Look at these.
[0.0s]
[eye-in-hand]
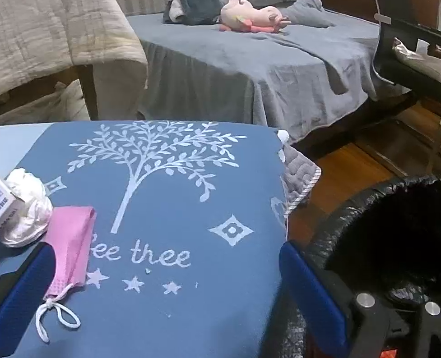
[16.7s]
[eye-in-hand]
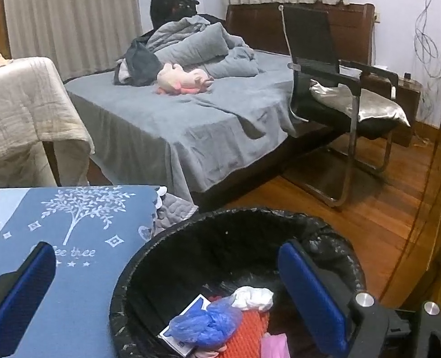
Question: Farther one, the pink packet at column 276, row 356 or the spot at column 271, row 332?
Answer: The spot at column 271, row 332

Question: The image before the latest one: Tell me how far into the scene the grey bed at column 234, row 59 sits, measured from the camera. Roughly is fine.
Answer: 30in

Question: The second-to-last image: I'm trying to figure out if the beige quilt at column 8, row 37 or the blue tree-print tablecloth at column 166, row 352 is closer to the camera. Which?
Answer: The blue tree-print tablecloth

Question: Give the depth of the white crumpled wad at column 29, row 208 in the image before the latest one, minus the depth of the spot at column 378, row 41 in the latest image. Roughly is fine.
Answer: -69in

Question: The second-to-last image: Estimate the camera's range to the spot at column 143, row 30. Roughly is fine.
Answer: 53in

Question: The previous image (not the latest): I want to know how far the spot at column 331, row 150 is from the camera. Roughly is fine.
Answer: 47in

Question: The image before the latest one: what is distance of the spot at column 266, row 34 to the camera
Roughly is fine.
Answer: 39in

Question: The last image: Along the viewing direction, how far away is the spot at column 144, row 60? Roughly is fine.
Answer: 67in

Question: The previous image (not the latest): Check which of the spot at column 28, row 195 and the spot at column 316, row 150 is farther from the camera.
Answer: The spot at column 316, row 150

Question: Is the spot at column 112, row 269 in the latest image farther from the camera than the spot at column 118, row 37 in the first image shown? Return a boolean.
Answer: False

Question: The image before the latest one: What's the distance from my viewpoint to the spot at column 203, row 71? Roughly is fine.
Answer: 34in

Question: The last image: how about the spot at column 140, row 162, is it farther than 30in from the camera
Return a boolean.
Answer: True

